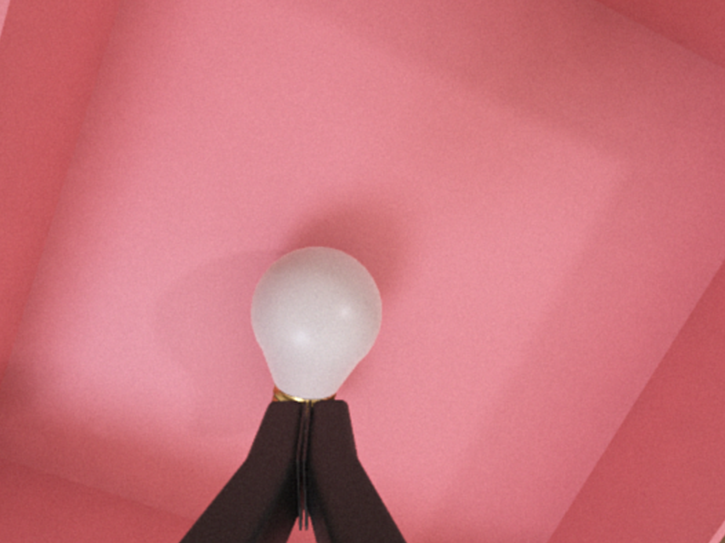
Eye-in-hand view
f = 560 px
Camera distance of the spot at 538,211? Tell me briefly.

The depth of the spot at 538,211 is 236 mm.

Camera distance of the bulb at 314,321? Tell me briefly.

The depth of the bulb at 314,321 is 192 mm.

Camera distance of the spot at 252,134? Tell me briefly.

The depth of the spot at 252,134 is 220 mm.

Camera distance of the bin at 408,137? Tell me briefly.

The depth of the bin at 408,137 is 224 mm.

